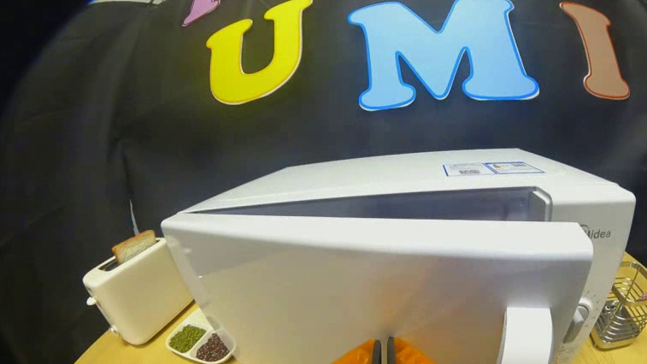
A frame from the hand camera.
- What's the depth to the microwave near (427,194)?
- Roughly 16 cm.
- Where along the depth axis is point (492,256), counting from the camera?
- Roughly 9 cm.
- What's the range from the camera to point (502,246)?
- Roughly 9 cm.
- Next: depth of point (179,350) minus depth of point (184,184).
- Roughly -39 cm.
